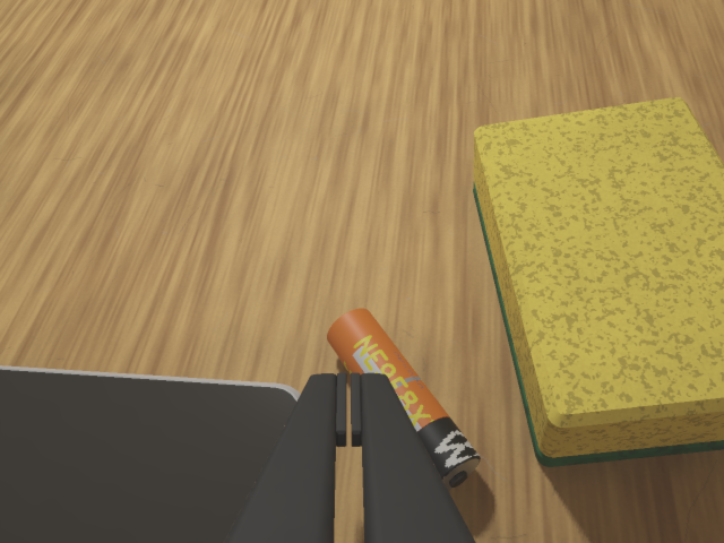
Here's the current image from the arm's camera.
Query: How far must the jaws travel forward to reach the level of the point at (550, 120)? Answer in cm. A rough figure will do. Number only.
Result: 7
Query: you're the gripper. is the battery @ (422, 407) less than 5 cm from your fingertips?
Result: Yes.
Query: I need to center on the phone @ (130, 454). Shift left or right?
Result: left
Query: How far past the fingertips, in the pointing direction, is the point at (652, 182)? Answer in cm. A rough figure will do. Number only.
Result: 4
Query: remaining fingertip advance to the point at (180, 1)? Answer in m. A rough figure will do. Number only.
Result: 0.23
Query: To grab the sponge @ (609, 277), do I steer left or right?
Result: right
